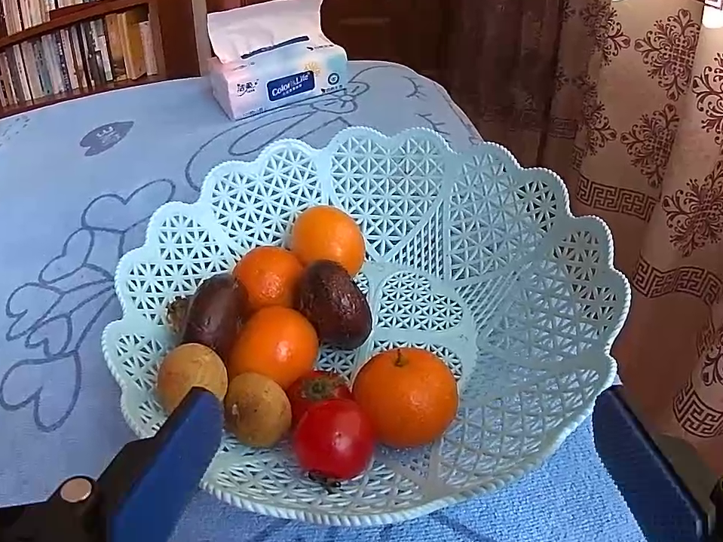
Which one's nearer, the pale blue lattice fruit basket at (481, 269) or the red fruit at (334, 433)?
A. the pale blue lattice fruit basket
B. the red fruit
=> B
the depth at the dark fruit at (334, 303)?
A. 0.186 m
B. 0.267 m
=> A
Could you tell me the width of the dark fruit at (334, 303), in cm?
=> 2.4 cm
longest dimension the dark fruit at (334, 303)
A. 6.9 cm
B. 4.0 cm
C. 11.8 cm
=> B
